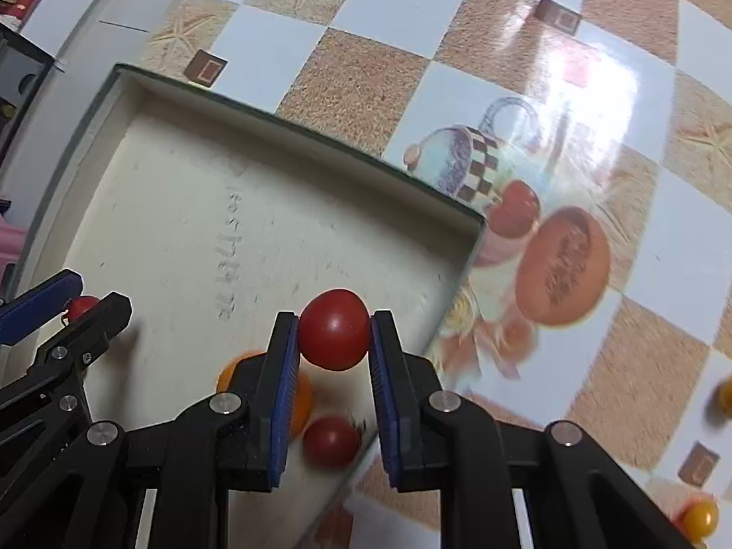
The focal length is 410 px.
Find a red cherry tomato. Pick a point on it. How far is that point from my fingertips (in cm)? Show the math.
Where the fingertips would meet: at (335, 335), depth: about 12.9 cm
Red cherry tomato: at (332, 325), depth: about 10.7 cm
Ahead = object depth - fingertip depth = 10.7 - 12.9 = -2.2 cm
Right of the fingertips: about -0.1 cm
Down from the fingertips: about -0.9 cm
Straight-line distance = sqrt(ahead^2 + right^2 + down^2) = sqrt((-2.2)^2 + (-0.1)^2 + (-0.9)^2) = 2.4 cm
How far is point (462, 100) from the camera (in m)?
0.18
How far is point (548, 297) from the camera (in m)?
0.15
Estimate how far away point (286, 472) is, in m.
0.16
